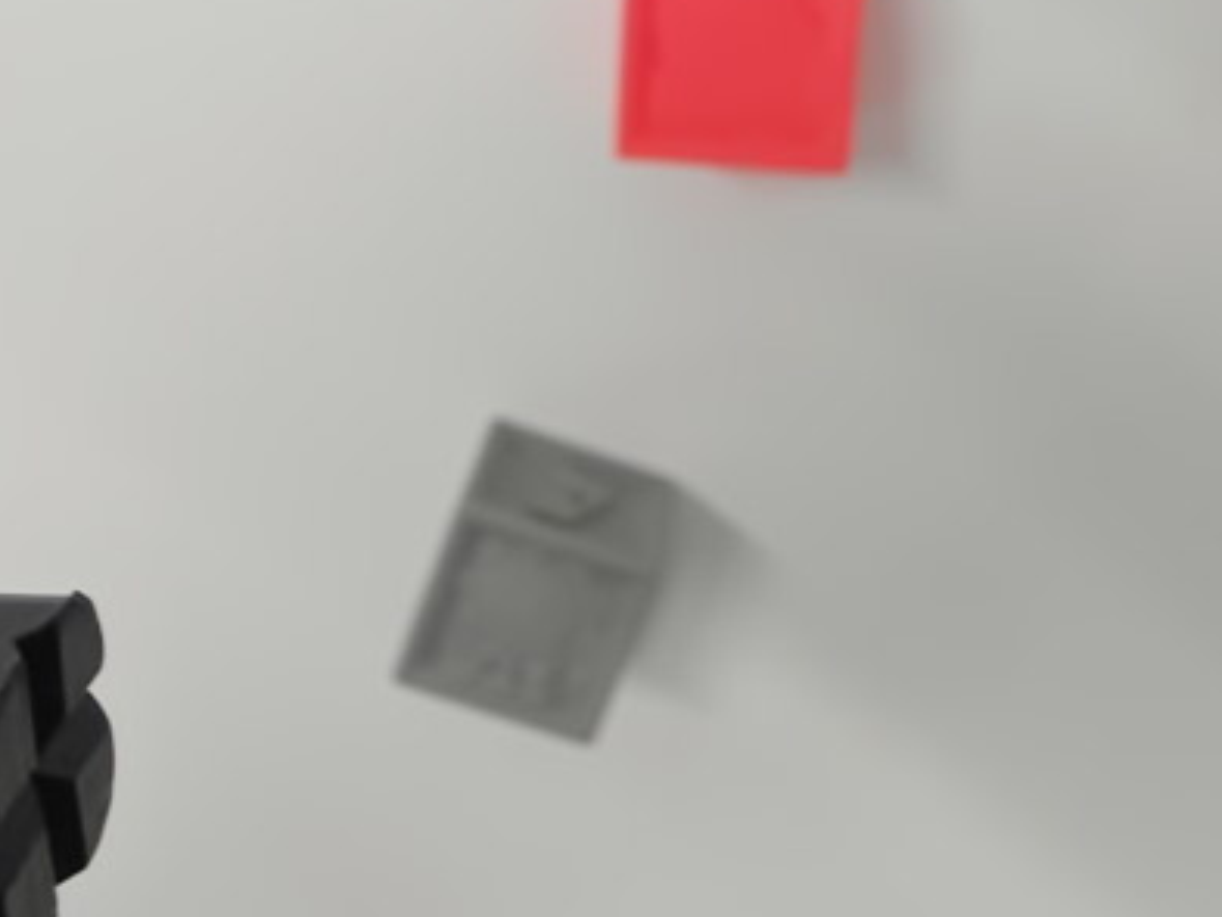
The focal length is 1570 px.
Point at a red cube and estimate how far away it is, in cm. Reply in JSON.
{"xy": [741, 1], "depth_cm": 35.6}
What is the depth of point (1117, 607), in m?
0.454
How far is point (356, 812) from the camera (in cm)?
47.1
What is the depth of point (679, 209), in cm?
42.1
